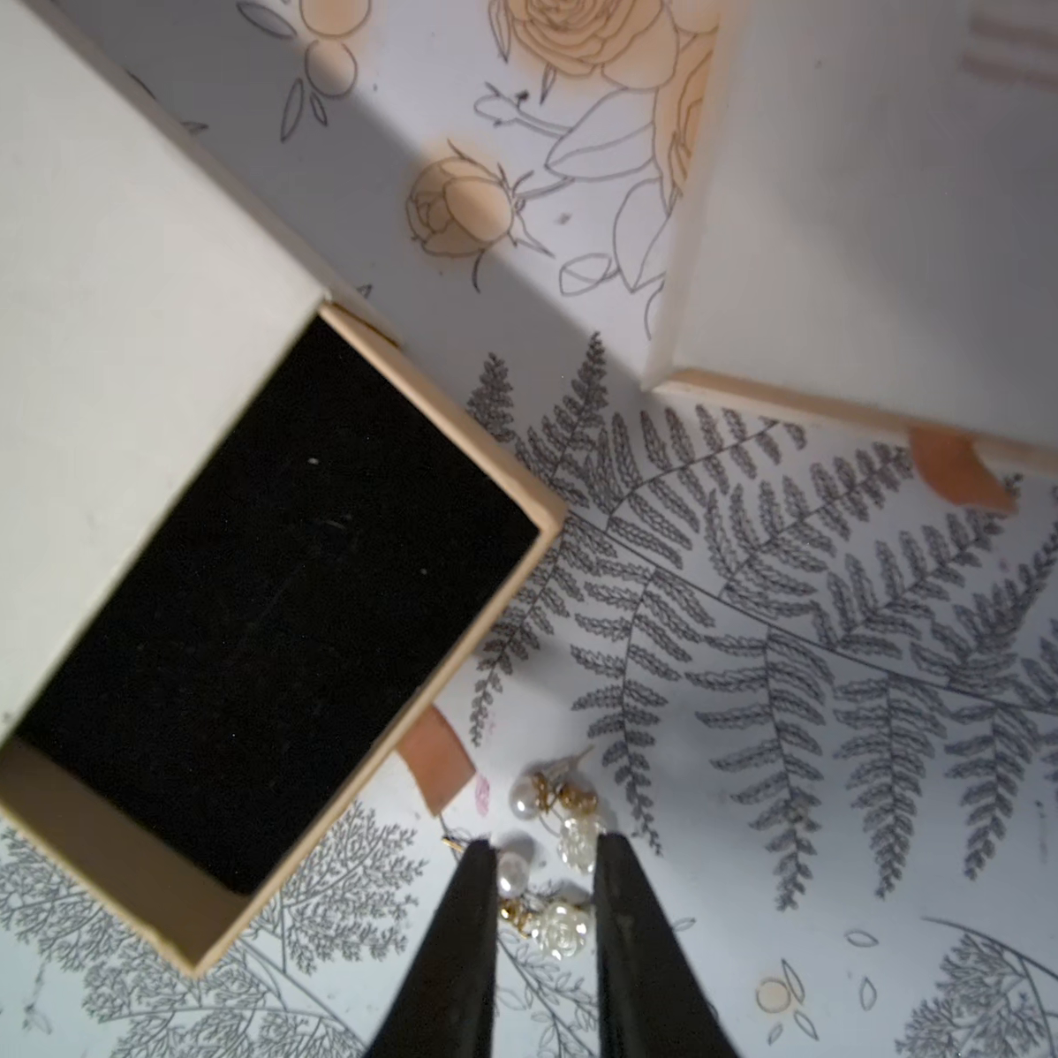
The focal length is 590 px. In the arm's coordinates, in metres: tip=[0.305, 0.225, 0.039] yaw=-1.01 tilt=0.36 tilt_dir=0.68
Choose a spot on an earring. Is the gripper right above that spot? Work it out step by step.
Earring: at (540, 795)
Spot straight below the gripper: (549, 784)
Gap right in the image ≈ -0.002 m
Gap up in the image ≈ -0.002 m
Image right, in the arm's axes = (cos(yaw), sin(yaw)) = (cos(-1.01), sin(-1.01)) = (0.532, -0.847)
Image up, in the arm's axes = (-sin(yaw), cos(yaw)) = (0.847, 0.532)
Move = gap right × image right + gap up × image up = -0.002 × (0.532, -0.847) + (-0.002) × (0.847, 0.532) = (-0.003, 0.001) m
Goal = tip + move = (0.305, 0.225) + (-0.003, 0.001) = (0.302, 0.226) m
Length of the move = √((-0.003)² + 0.001²) = 0.003 m
Lined up (within 0.02 m)? 0.003 < 0.02, so yes
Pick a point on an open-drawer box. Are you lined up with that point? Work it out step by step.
Open-drawer box: at (93, 508)
Spot straight below the gripper: (549, 784)
Gap right in the image ≈ -0.063 m
Gap up in the image ≈ 0.054 m
Image right, in the arm's axes = (cos(yaw), sin(yaw)) = (cos(-1.01), sin(-1.01)) = (0.532, -0.847)
Image up, in the arm's axes = (-sin(yaw), cos(yaw)) = (0.847, 0.532)
Move = gap right × image right + gap up × image up = -0.063 × (0.532, -0.847) + 0.054 × (0.847, 0.532) = (0.012, 0.082) m
Goal = tip + move = (0.305, 0.225) + (0.012, 0.082) = (0.317, 0.307) m
Length of the move = √(0.012² + 0.082²) = 0.083 m
Lined up (within 0.02 m)? 0.083 ≥ 0.02, so no
